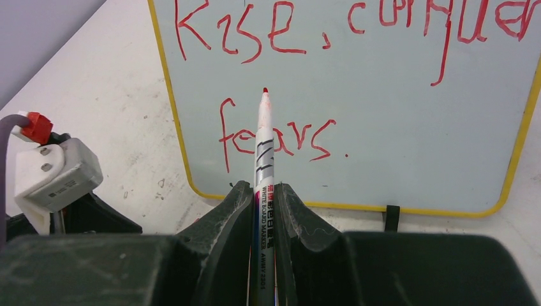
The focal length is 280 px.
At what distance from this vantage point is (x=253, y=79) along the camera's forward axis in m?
0.283

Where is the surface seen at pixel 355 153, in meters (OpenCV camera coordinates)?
(0.090, 0.001, 0.288)

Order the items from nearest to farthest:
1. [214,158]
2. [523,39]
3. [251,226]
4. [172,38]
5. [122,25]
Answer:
[251,226], [523,39], [172,38], [214,158], [122,25]

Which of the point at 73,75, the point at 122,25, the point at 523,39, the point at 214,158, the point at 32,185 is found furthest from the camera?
the point at 122,25

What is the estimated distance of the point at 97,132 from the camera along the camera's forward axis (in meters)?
0.496

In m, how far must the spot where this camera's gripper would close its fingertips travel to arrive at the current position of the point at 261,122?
0.035

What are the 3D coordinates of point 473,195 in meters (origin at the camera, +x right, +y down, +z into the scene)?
(0.205, 0.043, 0.275)

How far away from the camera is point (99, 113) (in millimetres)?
519

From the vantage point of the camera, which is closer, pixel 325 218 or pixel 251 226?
pixel 251 226

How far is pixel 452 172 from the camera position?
0.270 meters

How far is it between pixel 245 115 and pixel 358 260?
0.279 m

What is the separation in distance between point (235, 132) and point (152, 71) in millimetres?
328

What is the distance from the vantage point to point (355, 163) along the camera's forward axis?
293 millimetres

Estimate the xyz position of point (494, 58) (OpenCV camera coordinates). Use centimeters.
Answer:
(18.6, -7.7, 22.5)

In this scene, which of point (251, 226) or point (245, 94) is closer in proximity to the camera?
point (251, 226)

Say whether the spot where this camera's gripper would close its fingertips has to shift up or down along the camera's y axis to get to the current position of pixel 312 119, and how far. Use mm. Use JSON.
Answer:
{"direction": "up", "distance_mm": 52}

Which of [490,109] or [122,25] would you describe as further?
[122,25]

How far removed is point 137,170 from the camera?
1.428 ft

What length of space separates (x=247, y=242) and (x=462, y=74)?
23.9 centimetres

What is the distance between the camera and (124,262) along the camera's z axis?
0.030 meters

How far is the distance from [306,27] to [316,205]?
19.4 centimetres

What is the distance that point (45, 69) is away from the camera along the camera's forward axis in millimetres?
630

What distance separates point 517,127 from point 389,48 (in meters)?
0.133

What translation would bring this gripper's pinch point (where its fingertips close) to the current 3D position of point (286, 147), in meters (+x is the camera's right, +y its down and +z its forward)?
(0.023, -0.024, 0.156)

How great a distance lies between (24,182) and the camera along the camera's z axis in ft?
0.595

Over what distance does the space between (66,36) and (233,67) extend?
64.5 centimetres

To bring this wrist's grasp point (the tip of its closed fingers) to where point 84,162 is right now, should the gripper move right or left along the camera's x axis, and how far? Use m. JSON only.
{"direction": "left", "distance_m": 0.123}
